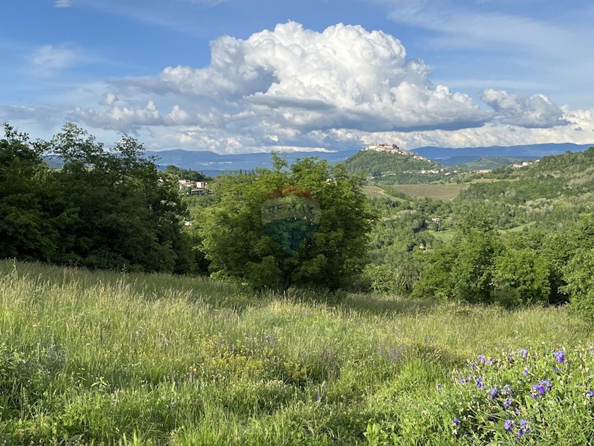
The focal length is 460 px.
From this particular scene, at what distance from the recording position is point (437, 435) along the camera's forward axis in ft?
9.97

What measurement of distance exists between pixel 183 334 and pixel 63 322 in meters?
1.39

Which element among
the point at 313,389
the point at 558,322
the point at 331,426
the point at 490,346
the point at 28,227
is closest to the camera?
the point at 331,426

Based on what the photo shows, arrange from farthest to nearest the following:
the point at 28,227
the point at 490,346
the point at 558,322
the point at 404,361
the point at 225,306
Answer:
1. the point at 28,227
2. the point at 558,322
3. the point at 225,306
4. the point at 490,346
5. the point at 404,361

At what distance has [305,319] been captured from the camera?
8.28m

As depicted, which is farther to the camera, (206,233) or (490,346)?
(206,233)

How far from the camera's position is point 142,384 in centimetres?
382

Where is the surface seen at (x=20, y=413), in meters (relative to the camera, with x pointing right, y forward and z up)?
(-1.93, 3.19, -1.33)

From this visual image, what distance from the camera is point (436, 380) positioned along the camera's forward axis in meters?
4.90

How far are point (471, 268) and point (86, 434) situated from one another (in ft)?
121

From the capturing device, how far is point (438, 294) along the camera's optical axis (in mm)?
37060

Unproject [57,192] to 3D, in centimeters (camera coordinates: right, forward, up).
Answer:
(-1191, 2272, 151)

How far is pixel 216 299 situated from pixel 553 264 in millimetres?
34306

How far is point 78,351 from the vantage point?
4.38 meters

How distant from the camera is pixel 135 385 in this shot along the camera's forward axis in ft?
12.7

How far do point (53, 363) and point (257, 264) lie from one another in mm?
9019

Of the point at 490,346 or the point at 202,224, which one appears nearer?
the point at 490,346

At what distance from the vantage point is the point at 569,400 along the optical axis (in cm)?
302

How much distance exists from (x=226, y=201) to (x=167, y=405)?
1062cm

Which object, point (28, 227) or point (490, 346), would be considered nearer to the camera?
point (490, 346)

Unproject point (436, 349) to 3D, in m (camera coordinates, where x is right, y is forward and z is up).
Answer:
(1.90, 6.30, -1.72)

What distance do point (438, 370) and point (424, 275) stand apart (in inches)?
1678

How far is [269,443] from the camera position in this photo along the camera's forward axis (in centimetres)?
301
